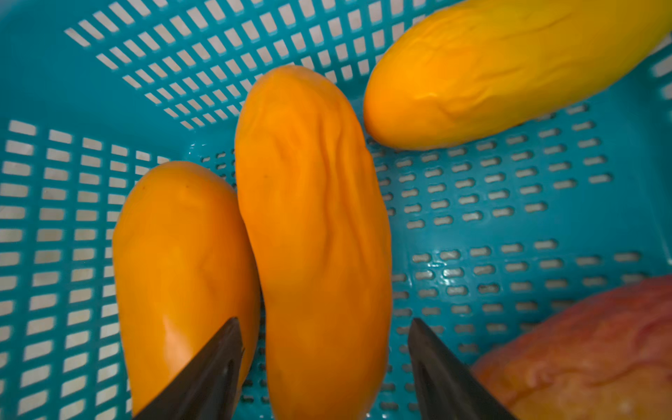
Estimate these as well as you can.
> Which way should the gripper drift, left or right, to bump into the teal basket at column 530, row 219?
Right
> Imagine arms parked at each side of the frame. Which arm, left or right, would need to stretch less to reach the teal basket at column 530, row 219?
Right
